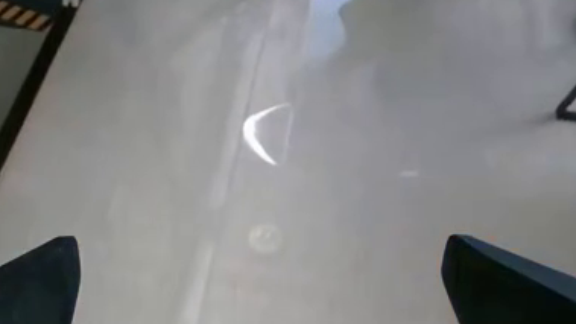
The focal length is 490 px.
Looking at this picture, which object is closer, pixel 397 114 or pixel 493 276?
pixel 493 276

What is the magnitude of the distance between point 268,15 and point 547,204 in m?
0.347

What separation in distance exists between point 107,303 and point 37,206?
121mm

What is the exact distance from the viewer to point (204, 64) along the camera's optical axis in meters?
0.538

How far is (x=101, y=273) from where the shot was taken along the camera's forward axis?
1.318 feet

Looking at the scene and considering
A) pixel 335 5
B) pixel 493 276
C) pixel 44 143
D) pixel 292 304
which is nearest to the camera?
pixel 493 276

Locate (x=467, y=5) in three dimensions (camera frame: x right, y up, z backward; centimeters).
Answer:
(20.4, 18.0, -60.5)

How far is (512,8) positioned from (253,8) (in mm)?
297

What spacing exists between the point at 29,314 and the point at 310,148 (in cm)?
41.3

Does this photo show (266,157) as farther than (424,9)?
No

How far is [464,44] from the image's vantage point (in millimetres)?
568

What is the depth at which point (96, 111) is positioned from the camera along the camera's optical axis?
1.629ft

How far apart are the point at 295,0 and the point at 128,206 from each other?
320 mm

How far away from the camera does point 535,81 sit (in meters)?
0.542

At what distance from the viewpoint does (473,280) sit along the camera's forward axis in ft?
0.336

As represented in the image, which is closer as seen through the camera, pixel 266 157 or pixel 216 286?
pixel 216 286

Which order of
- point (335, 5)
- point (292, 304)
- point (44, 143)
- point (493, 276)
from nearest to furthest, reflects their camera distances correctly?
1. point (493, 276)
2. point (292, 304)
3. point (44, 143)
4. point (335, 5)

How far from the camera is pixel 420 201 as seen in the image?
0.457 metres

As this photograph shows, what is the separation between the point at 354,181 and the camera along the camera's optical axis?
0.465 metres

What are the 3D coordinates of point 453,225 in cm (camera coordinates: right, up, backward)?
(14.1, -5.5, -44.6)

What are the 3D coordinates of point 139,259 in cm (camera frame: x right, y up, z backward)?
(-12.8, -8.3, -41.1)

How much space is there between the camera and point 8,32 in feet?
5.566

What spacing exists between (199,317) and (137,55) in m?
0.304
